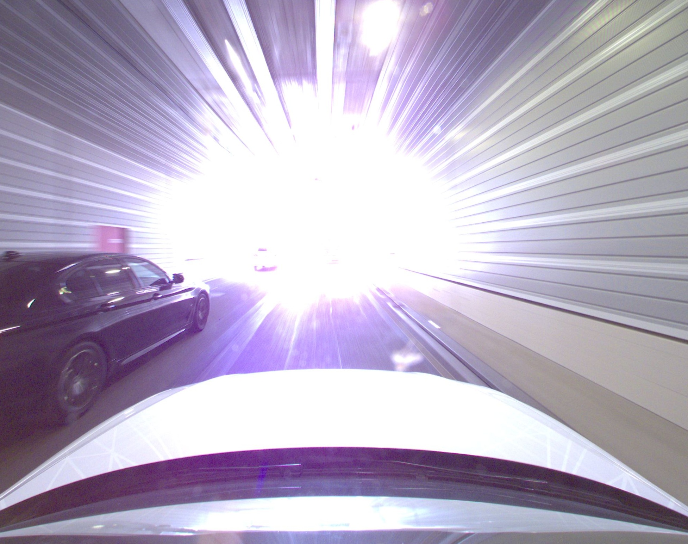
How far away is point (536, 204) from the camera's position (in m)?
4.51

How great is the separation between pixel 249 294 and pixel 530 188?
7.75m

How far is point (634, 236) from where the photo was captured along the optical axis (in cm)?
319

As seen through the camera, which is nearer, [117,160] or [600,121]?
[600,121]

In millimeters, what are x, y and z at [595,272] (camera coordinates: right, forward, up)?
(2542, 3681, 16)

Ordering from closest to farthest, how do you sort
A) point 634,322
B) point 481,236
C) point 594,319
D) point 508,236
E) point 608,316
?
point 634,322 → point 608,316 → point 594,319 → point 508,236 → point 481,236

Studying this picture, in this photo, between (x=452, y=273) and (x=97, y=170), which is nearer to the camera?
(x=452, y=273)

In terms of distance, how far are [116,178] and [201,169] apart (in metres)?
6.29

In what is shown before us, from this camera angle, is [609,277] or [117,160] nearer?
[609,277]

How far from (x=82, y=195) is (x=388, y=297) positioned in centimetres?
814

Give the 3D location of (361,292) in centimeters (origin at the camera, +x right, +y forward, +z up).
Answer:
(51, 1060, -59)

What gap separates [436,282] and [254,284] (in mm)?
6637

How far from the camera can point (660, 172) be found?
291cm

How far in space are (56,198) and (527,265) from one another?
907 centimetres

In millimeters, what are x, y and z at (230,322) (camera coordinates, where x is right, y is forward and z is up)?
(-2197, 6549, -951)

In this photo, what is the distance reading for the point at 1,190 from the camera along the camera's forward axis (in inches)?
221

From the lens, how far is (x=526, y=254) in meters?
4.83

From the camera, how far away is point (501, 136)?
17.1 feet

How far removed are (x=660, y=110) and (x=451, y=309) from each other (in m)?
5.25

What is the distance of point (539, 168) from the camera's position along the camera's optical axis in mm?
4380

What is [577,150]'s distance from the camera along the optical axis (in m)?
3.75

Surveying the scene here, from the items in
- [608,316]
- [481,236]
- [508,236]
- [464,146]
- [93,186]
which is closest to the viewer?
[608,316]

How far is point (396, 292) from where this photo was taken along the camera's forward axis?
10.4 m
